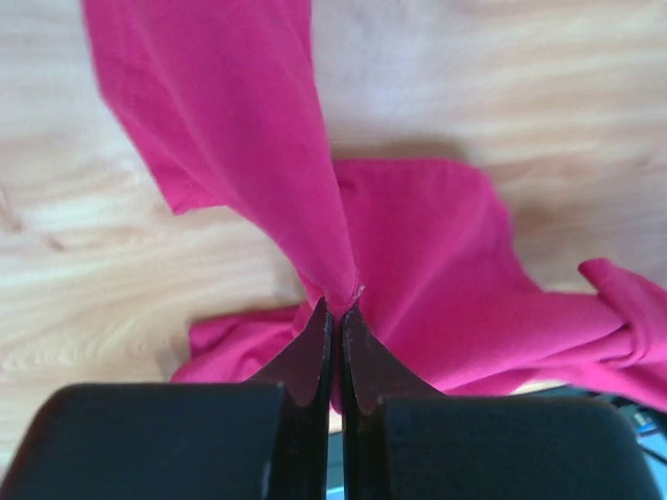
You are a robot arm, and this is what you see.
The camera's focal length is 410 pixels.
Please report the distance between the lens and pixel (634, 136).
9.5 inches.
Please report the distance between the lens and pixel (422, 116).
8.2 inches.
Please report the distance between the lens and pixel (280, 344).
11.5 inches.
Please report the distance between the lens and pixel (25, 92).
6.7 inches.
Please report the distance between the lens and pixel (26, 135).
7.1 inches.
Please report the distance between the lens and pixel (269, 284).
10.3 inches.
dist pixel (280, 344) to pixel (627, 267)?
11.0 inches.
